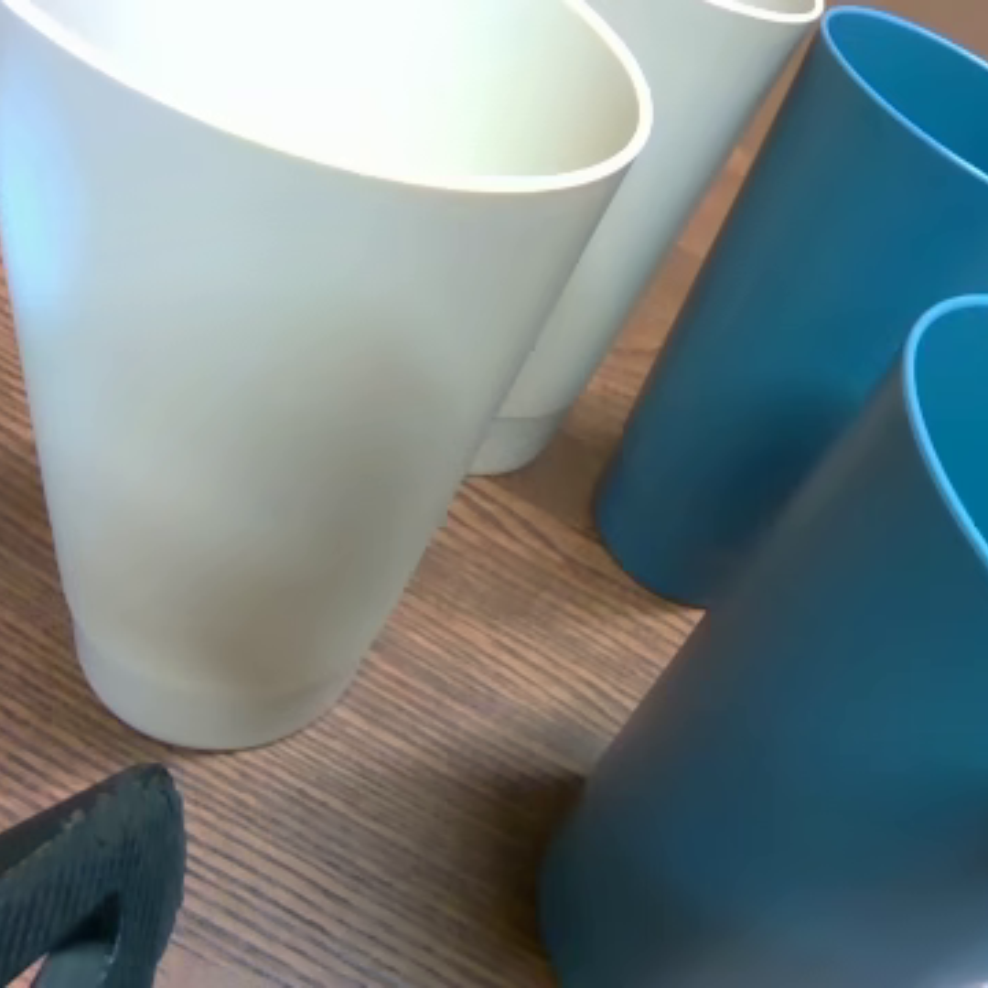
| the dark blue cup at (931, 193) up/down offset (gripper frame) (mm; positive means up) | 47 |
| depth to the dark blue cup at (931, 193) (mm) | 189 |
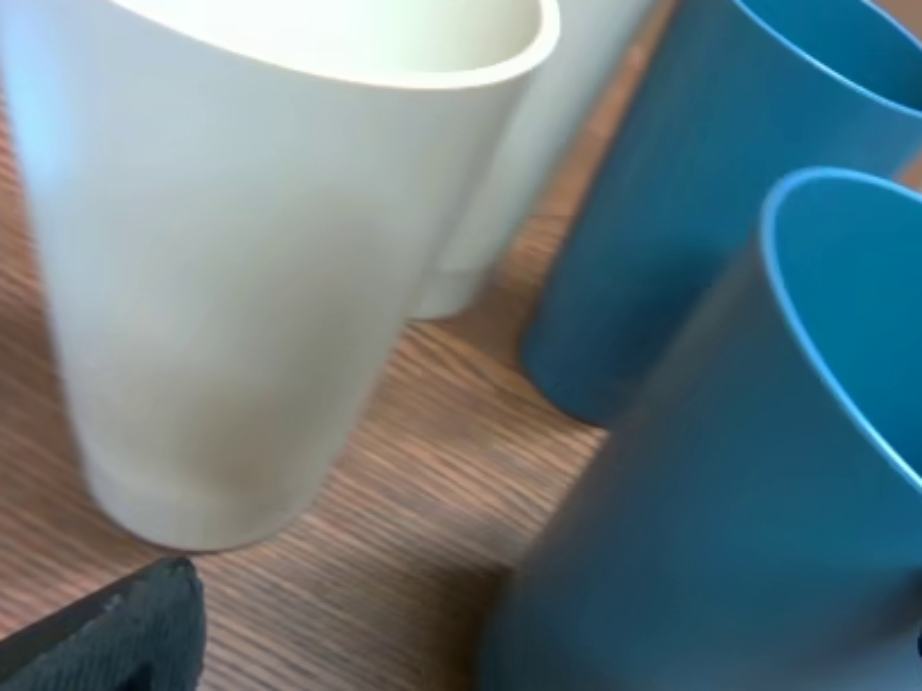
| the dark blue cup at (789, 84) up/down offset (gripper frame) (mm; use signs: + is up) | 47 |
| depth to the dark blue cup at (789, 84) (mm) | 191 |
